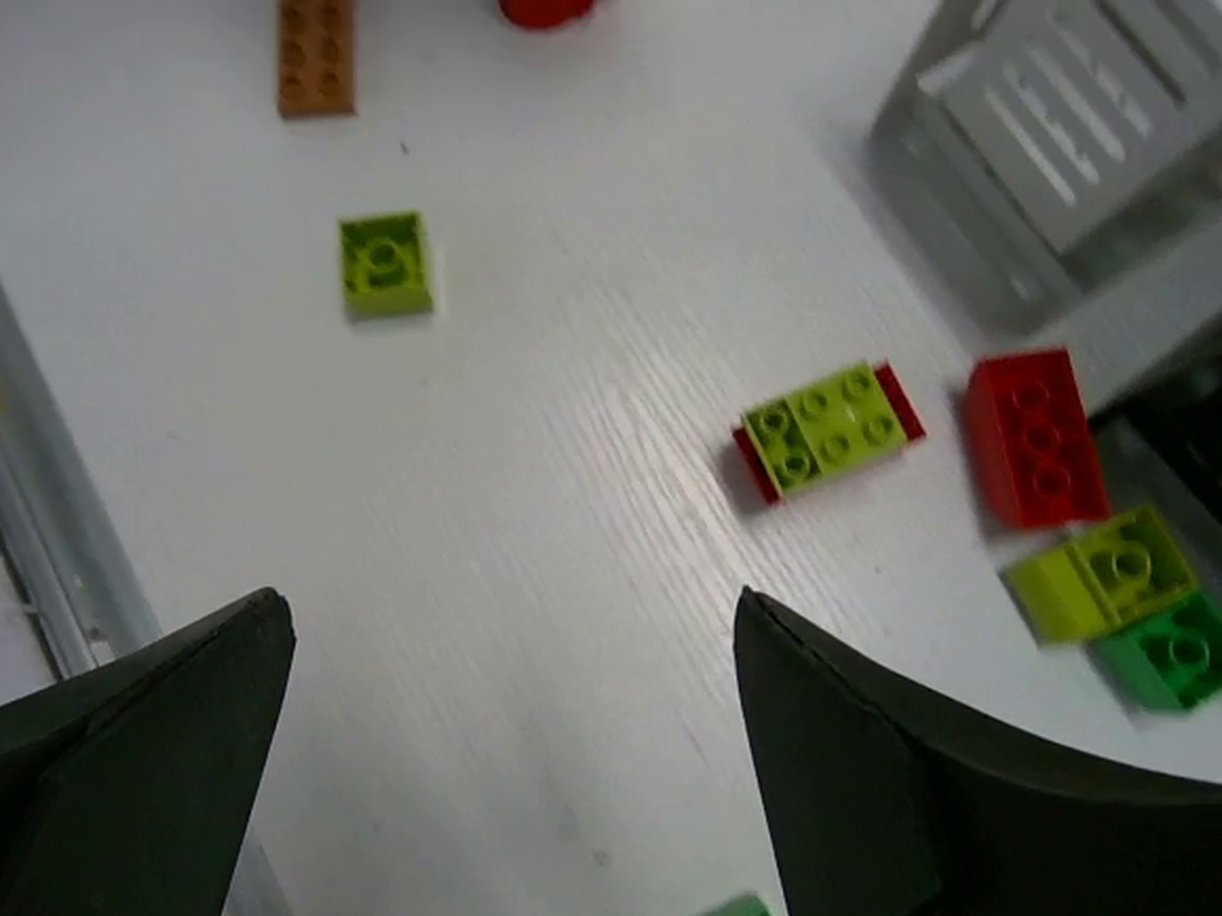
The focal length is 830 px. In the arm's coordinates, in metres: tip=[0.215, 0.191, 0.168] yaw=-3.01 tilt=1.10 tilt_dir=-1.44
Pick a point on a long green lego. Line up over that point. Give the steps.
Long green lego: pixel (1121, 570)
Spot straight below the gripper: (528, 653)
Offset right in the picture ≈ 0.209 m
Offset up in the picture ≈ 0.028 m
Picture right, in the arm's axes = (cos(yaw), sin(yaw)) = (cos(-3.01), sin(-3.01)) = (-0.991, -0.131)
Picture up, in the arm's axes = (-sin(yaw), cos(yaw)) = (0.131, -0.991)
Move = offset right · picture right + offset up · picture up = 0.209 · (-0.991, -0.131) + 0.028 · (0.131, -0.991) = (-0.203, -0.055) m
New position = tip + move = (0.215, 0.191) + (-0.203, -0.055) = (0.012, 0.136) m
Length of the move = √((-0.203)² + (-0.055)²) = 0.210 m
Lined up already (within 0.02 m)? 0.210 ≥ 0.02, so no
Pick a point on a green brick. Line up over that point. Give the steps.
Green brick: pixel (385, 258)
Spot straight below the gripper: (528, 653)
Offset right in the picture ≈ -0.058 m
Offset up in the picture ≈ 0.151 m
Picture right, in the arm's axes = (cos(yaw), sin(yaw)) = (cos(-3.01), sin(-3.01)) = (-0.991, -0.131)
Picture up, in the arm's axes = (-sin(yaw), cos(yaw)) = (0.131, -0.991)
Move = offset right · picture right + offset up · picture up = -0.058 · (-0.991, -0.131) + 0.151 · (0.131, -0.991) = (0.077, -0.142) m
New position = tip + move = (0.215, 0.191) + (0.077, -0.142) = (0.292, 0.049) m
Length of the move = √(0.077² + (-0.142)²) = 0.162 m
Lined up already (within 0.02 m)? 0.162 ≥ 0.02, so no
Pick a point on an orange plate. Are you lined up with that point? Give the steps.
Orange plate: pixel (328, 68)
Spot straight below the gripper: (528, 653)
Offset right in the picture ≈ -0.086 m
Offset up in the picture ≈ 0.239 m
Picture right, in the arm's axes = (cos(yaw), sin(yaw)) = (cos(-3.01), sin(-3.01)) = (-0.991, -0.131)
Picture up, in the arm's axes = (-sin(yaw), cos(yaw)) = (0.131, -0.991)
Move = offset right · picture right + offset up · picture up = -0.086 · (-0.991, -0.131) + 0.239 · (0.131, -0.991) = (0.117, -0.226) m
New position = tip + move = (0.215, 0.191) + (0.117, -0.226) = (0.332, -0.035) m
Length of the move = √(0.117² + (-0.226)²) = 0.254 m
Lined up (within 0.02 m)? 0.254 ≥ 0.02, so no
